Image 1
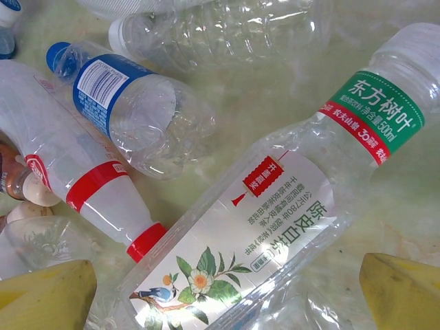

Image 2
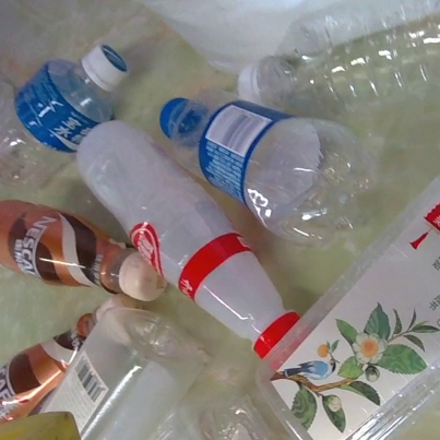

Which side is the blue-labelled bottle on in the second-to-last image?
left
